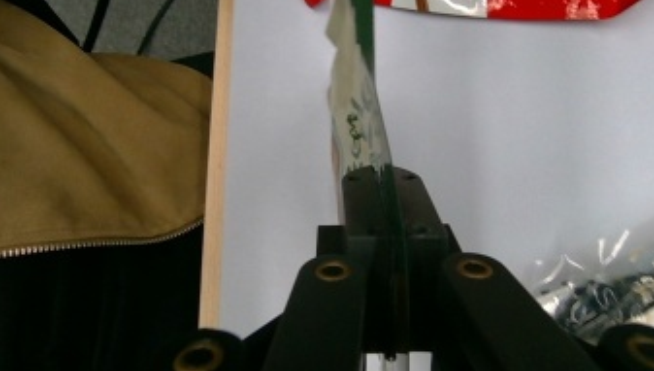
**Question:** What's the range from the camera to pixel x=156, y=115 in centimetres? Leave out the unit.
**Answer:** 33.0

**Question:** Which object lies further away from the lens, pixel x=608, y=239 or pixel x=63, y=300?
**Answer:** pixel x=63, y=300

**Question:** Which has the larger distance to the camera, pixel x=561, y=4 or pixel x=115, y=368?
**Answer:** pixel x=115, y=368

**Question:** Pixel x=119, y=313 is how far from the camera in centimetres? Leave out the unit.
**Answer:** 28.8

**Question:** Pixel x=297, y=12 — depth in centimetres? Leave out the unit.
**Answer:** 26.1

